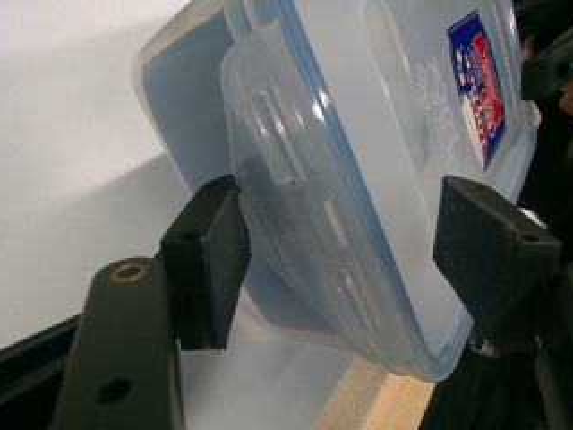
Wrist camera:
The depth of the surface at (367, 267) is 10.4 cm.
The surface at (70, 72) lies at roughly 16.3 cm from the camera.
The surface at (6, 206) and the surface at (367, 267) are 11.6 cm apart.
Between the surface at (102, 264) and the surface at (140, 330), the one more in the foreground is the surface at (140, 330).
